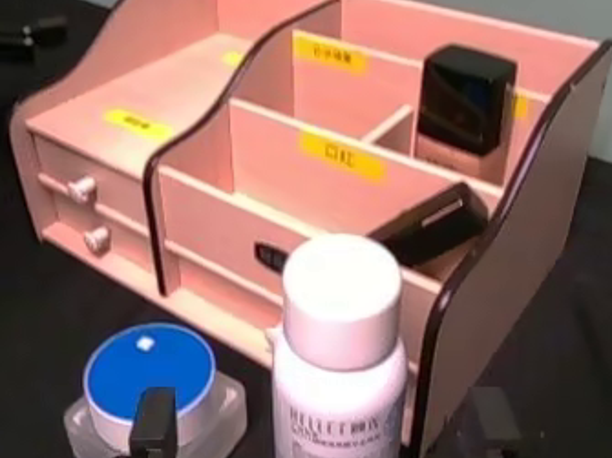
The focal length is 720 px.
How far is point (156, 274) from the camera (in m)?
0.396
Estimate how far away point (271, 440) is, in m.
0.330
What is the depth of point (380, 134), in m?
0.370
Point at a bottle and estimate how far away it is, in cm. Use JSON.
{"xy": [340, 404], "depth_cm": 21.2}
